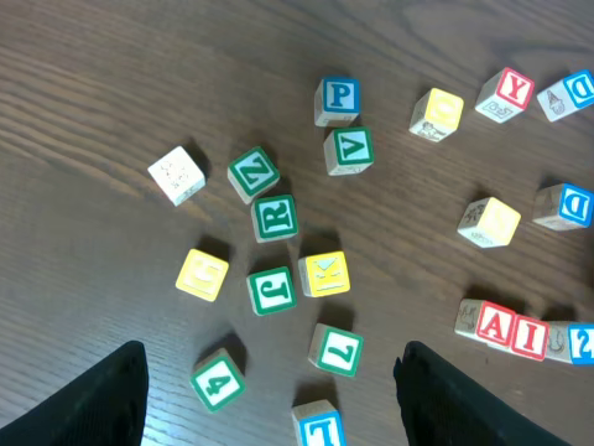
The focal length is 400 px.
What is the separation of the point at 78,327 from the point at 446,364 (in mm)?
288

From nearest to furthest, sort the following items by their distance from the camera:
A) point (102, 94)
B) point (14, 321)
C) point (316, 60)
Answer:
point (14, 321) < point (102, 94) < point (316, 60)

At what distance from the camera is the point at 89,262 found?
29.7 cm

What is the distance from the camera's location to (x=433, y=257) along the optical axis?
35.1 centimetres

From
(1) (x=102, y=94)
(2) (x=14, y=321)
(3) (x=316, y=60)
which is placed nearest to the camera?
(2) (x=14, y=321)

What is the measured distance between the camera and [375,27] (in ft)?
1.226

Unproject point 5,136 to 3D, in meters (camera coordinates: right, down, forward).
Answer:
(-0.229, -0.068, 0.299)

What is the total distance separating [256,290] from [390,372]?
133mm

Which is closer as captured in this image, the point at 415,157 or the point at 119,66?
the point at 119,66

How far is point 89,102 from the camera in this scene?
1.034ft

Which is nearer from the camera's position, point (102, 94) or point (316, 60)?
point (102, 94)

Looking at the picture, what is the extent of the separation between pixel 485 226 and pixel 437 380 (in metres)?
0.285

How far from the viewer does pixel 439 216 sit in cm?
35.7

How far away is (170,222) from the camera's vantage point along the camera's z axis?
0.313 metres

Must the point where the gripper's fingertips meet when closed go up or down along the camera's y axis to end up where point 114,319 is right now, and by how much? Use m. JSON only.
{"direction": "down", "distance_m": 0.039}

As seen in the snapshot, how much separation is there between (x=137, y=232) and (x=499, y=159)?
1.058 ft

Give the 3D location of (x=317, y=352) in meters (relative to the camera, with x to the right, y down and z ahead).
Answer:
(0.015, 0.095, 0.298)

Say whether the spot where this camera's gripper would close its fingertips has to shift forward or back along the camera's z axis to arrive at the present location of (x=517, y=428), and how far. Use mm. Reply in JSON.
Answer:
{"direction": "back", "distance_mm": 35}

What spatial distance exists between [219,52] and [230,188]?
4.75 inches

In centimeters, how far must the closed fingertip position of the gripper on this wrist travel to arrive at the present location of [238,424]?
24.1

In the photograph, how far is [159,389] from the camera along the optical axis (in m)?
0.294

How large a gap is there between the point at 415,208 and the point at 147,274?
22.9cm

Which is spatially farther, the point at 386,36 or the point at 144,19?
the point at 386,36

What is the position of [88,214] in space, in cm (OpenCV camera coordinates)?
(-16.3, -0.6, 30.2)

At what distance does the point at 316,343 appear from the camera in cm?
30.7

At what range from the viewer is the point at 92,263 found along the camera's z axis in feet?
0.977

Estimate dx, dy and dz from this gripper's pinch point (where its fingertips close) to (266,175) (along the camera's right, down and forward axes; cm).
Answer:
(-1.6, -7.0, 20.8)
